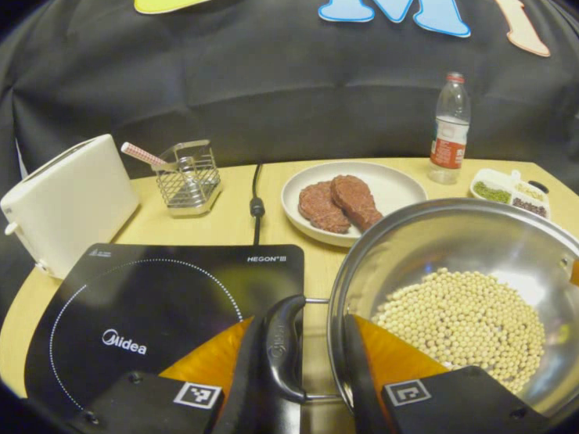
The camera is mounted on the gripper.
<question>Depth-wise, the black induction cooktop @ (166, 312) or the divided dish @ (506, 191): which comes first?</question>
<answer>Going with the black induction cooktop.</answer>
<question>From this vantage point, how far off is the steel pot @ (471, 296)?</question>
<answer>About 18.5 centimeters.</answer>
<question>Point (203, 103) and the bottle @ (447, 128): which one is nearer to the camera?</question>
<answer>That would be the bottle @ (447, 128).</answer>
<question>Measure how far the steel pot @ (471, 296) and the divided dish @ (506, 191) are from each other.</question>
<answer>Estimated: 28.2 centimeters.</answer>
<question>What's the depth of point (96, 158) in this frame?</question>
<answer>I'd estimate 30.0 centimeters.</answer>
<question>What depth does the camera see point (486, 349) at?</question>
<answer>13.2 centimeters or so.</answer>
<question>If I'm looking through this camera, how far away is point (447, 278)?</question>
<answer>The depth is 20.9 centimeters.</answer>
<question>Tell me how far into the scene point (191, 150) sits, measured from the camera.</question>
<answer>The depth is 40.5 centimeters.</answer>
